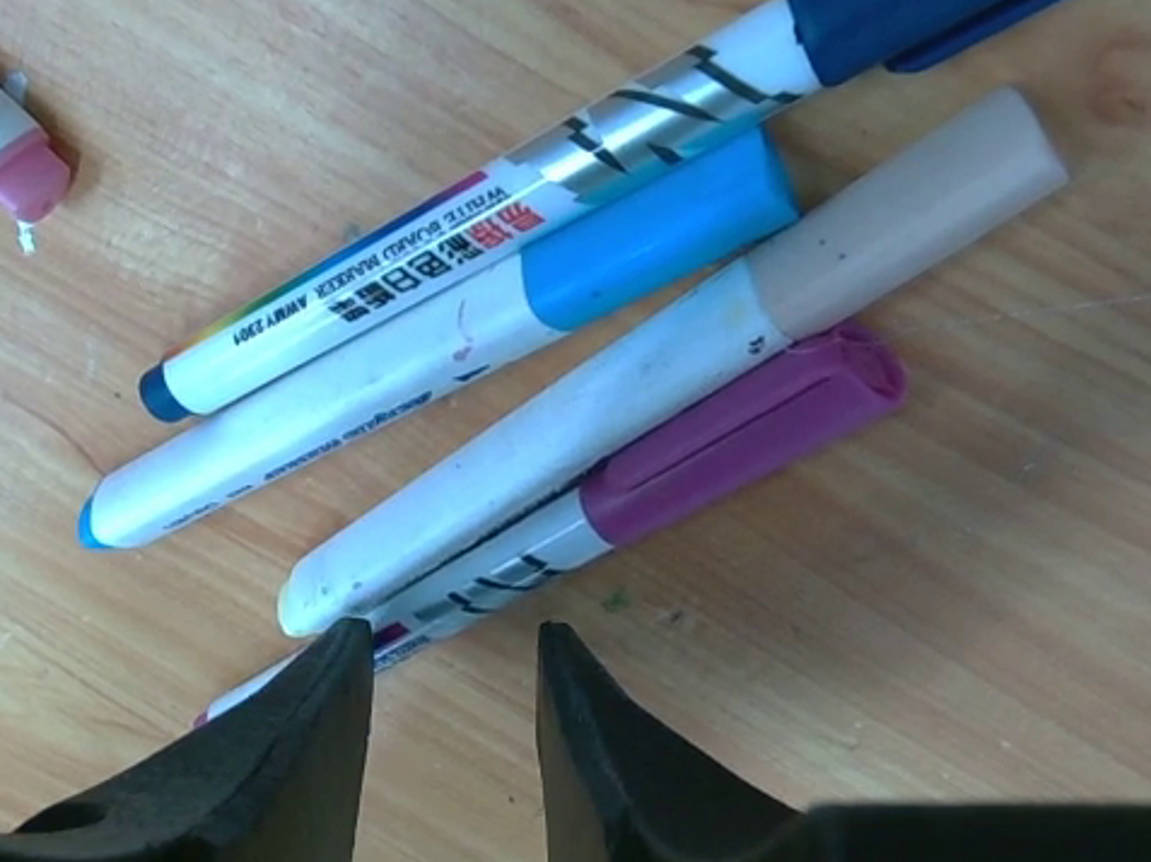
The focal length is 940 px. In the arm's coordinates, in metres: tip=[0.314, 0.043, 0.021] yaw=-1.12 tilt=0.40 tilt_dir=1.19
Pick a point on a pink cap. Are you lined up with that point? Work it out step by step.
Pink cap: pixel (25, 179)
Where the gripper would land: (451, 646)
Gap right in the image ≈ -0.058 m
Gap up in the image ≈ 0.068 m
Image right, in the arm's axes = (cos(yaw), sin(yaw)) = (cos(-1.12), sin(-1.12)) = (0.436, -0.900)
Image up, in the arm's axes = (-sin(yaw), cos(yaw)) = (0.900, 0.436)
Move = gap right × image right + gap up × image up = -0.058 × (0.436, -0.900) + 0.068 × (0.900, 0.436) = (0.036, 0.082) m
Target = tip + move = (0.314, 0.043) + (0.036, 0.082) = (0.350, 0.125) m
Distance to move = √(0.036² + 0.082²) = 0.090 m
Lined up (within 0.02 m)? 0.090 ≥ 0.02, so no
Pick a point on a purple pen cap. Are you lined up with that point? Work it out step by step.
Purple pen cap: pixel (840, 377)
Where the gripper would land: (451, 646)
Gap right in the image ≈ 0.048 m
Gap up in the image ≈ 0.054 m
Image right, in the arm's axes = (cos(yaw), sin(yaw)) = (cos(-1.12), sin(-1.12)) = (0.436, -0.900)
Image up, in the arm's axes = (-sin(yaw), cos(yaw)) = (0.900, 0.436)
Move = gap right × image right + gap up × image up = 0.048 × (0.436, -0.900) + 0.054 × (0.900, 0.436) = (0.070, -0.020) m
Target = tip + move = (0.314, 0.043) + (0.070, -0.020) = (0.384, 0.023) m
Distance to move = √(0.070² + (-0.020)²) = 0.073 m
Lined up (within 0.02 m)? 0.073 ≥ 0.02, so no
